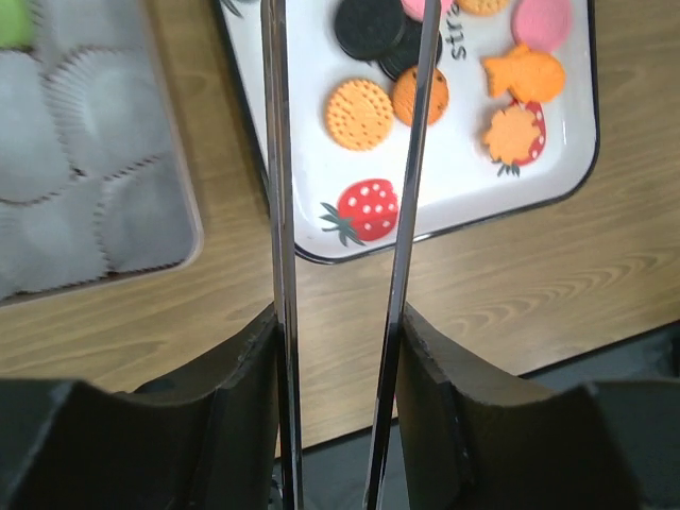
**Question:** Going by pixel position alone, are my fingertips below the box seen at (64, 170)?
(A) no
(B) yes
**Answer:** (B) yes

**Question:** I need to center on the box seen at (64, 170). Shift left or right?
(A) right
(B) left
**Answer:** (B) left

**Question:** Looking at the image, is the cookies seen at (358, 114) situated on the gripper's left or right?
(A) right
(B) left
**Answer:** (A) right

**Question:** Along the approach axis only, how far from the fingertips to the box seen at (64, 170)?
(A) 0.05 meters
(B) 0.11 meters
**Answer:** (B) 0.11 meters

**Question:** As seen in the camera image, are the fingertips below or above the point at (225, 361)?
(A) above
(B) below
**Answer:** (A) above

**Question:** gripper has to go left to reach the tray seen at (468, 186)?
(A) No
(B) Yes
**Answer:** (A) No

